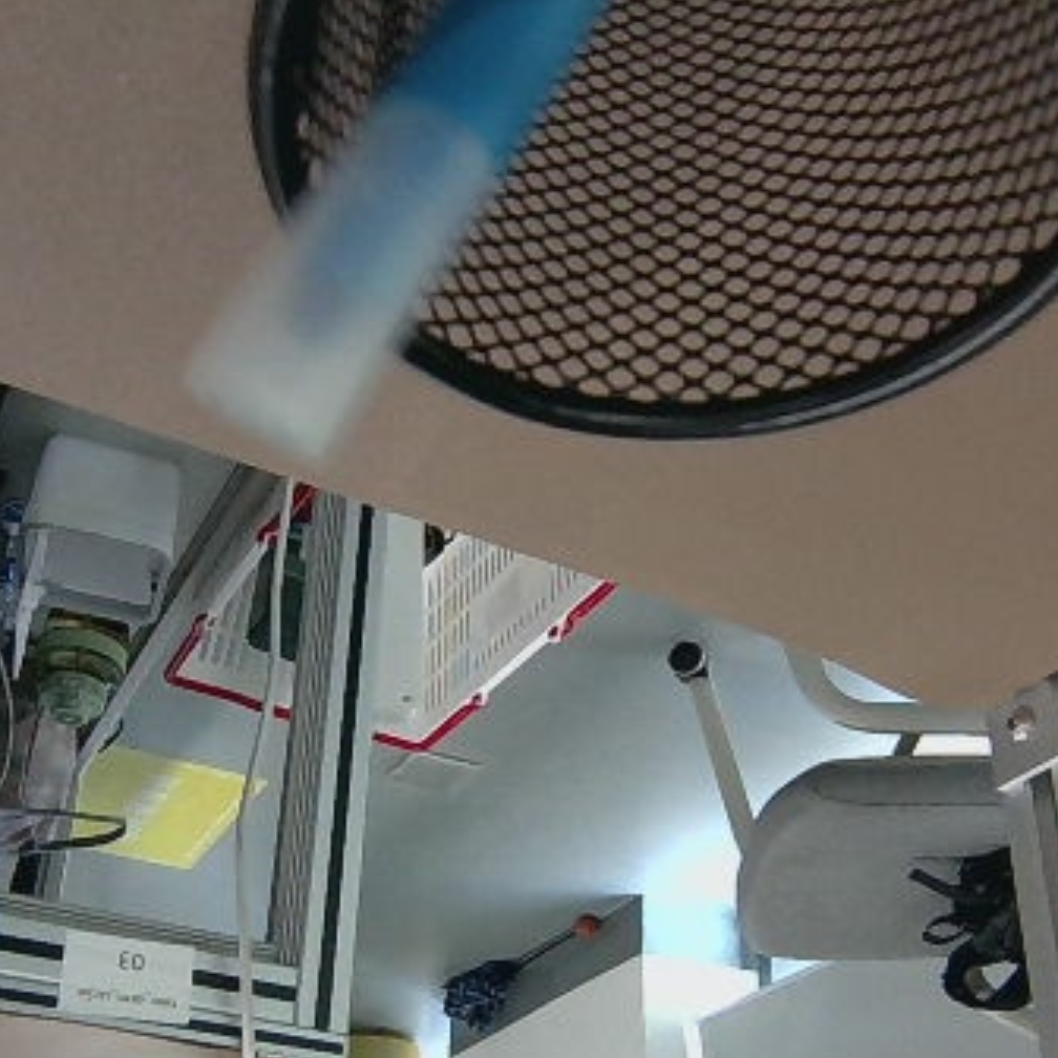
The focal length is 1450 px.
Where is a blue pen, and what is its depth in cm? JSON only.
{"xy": [420, 133], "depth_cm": 17.8}
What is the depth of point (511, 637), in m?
1.653
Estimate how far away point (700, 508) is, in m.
0.370
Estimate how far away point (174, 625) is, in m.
1.788
